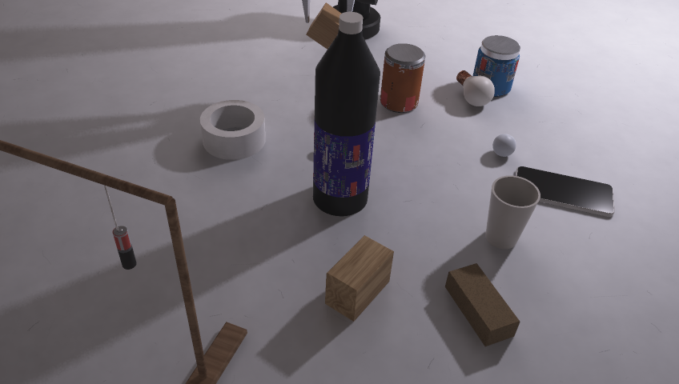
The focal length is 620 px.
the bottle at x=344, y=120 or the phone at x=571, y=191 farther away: the phone
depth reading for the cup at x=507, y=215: 870 millimetres
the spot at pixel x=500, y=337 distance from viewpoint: 793 millimetres
